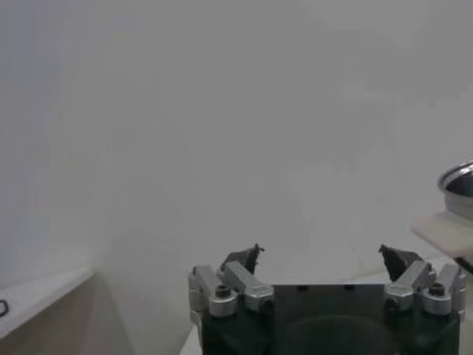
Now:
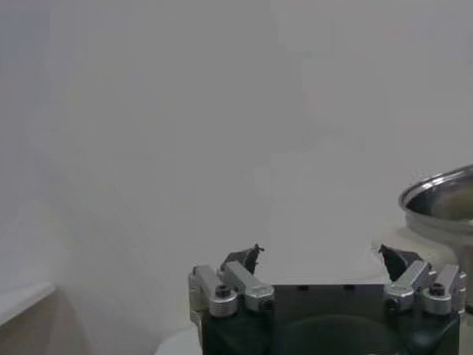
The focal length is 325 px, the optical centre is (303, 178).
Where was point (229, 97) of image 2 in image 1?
[258, 86]
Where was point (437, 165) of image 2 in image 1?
[465, 153]
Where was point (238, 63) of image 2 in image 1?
[266, 52]
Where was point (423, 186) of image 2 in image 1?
[461, 171]
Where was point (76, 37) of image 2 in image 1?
[109, 30]
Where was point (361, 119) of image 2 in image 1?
[389, 107]
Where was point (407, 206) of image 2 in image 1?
[447, 188]
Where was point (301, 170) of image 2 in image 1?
[329, 158]
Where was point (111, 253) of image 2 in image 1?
[145, 239]
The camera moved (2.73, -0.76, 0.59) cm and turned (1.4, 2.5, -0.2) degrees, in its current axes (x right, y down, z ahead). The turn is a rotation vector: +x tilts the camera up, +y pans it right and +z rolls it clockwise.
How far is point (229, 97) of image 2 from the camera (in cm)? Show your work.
Match in image 1: (258, 86)
Lens distortion: small
With the camera's turn undone = (258, 86) rotated by (-1.4, -2.5, 0.2) degrees = (244, 94)
Parallax in x = 244 − 229 = 15 px
Pixels from centre = 244 − 303 = -59 px
Depth = (focal length × move right − pixels from centre × move ahead) / parallax = (325 × 2.73 − (-59) × 0.59) / 15 = (887.25 − (-34.81)) / 15 = 922.06 / 15 = 61.5 cm
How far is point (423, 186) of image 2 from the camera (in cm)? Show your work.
Match in image 1: (461, 171)
Lens distortion: small
With the camera's turn undone = (461, 171) rotated by (-1.4, -2.5, 0.2) degrees = (444, 180)
Parallax in x = 444 − 423 = 21 px
Pixels from centre = 444 − 303 = 141 px
Depth = (focal length × move right − pixels from centre × move ahead) / parallax = (325 × 2.73 − 141 × 0.59) / 21 = (887.25 − 83.19) / 21 = 804.06 / 21 = 38.3 cm
